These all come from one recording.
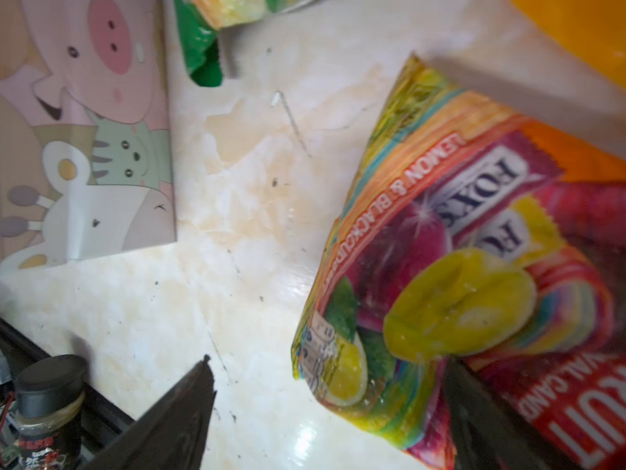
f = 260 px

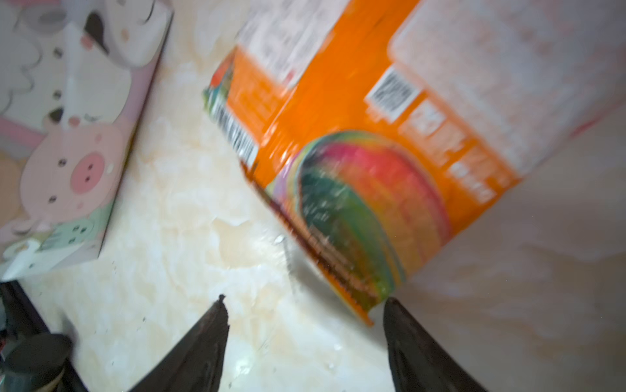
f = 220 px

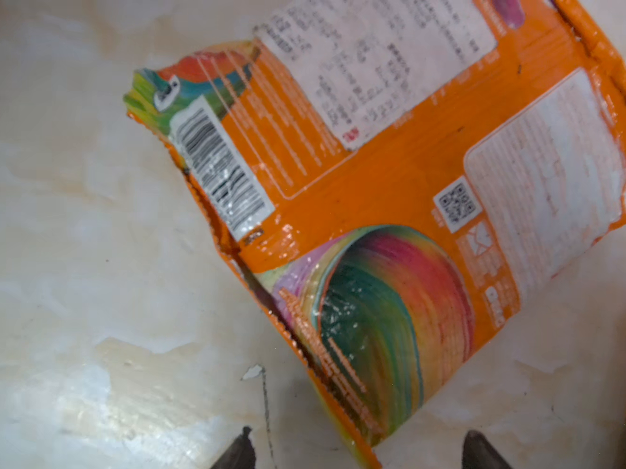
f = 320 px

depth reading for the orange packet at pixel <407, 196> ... 8.6 cm.
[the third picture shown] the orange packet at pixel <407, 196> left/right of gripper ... Right.
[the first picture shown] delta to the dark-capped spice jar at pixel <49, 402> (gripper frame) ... Left: 21.7 cm; down: 12.5 cm; forward: 6.7 cm.
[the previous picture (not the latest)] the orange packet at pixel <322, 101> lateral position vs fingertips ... Right: 0.8 cm.
